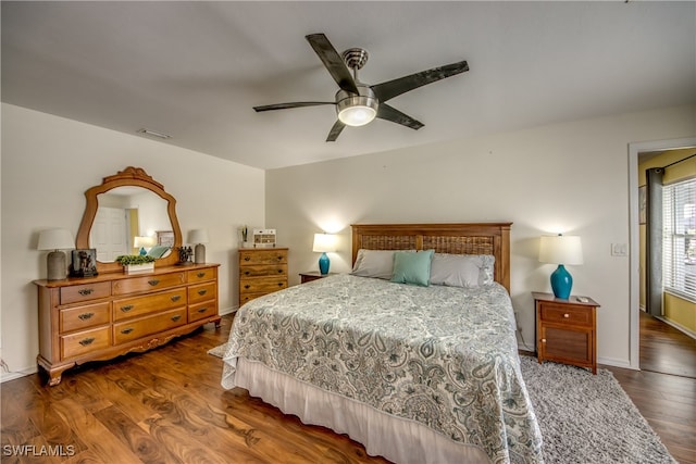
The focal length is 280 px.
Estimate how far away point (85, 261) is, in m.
2.824
